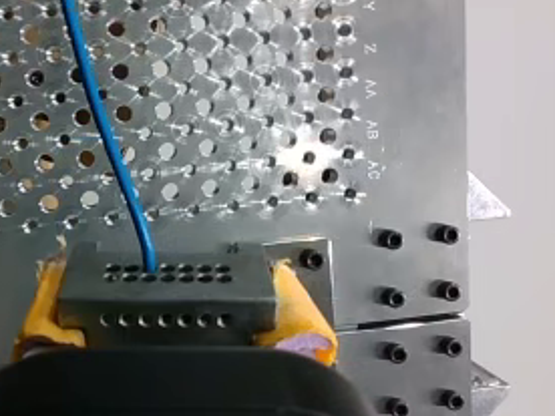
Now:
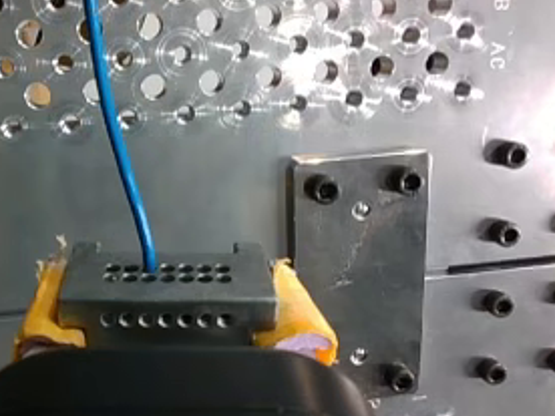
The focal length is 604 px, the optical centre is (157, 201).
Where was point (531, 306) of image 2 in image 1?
[422, 355]
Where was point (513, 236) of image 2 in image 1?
[399, 299]
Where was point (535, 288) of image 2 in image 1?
[423, 341]
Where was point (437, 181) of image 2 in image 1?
[338, 260]
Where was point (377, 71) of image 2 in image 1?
[287, 182]
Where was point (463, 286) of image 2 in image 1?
[367, 339]
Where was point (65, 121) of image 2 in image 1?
[68, 220]
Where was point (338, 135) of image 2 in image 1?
[263, 228]
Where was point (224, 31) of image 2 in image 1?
[178, 157]
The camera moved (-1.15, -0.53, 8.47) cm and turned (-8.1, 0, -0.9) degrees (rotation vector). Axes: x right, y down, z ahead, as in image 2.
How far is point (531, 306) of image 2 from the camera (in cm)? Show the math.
In image 1: (422, 355)
Lens distortion: small
With the camera's turn undone = (422, 355) rotated by (8.1, 0, 0.9) degrees = (413, 271)
Parallax in x = 413 - 531 = -118 px
Pixels from centre = 413 - 157 = 256 px
Depth = (focal length × move right - pixels from centre × move ahead) / parallax = (604 × (-1.15) - 256 × 8.47) / (-118) = (-694.6 - 2168.32) / (-118) = -2862.92 / (-118) = 24.3 cm
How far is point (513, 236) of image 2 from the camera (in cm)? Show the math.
In image 1: (399, 299)
Lens distortion: small
With the camera's turn undone = (399, 299) rotated by (8.1, 0, 0.9) degrees = (395, 216)
Parallax in x = 395 - 513 = -118 px
Pixels from centre = 395 - 157 = 238 px
Depth = (focal length × move right - pixels from centre × move ahead) / parallax = (604 × (-1.15) - 238 × 8.47) / (-118) = (-694.6 - 2015.86) / (-118) = -2710.46 / (-118) = 23.0 cm
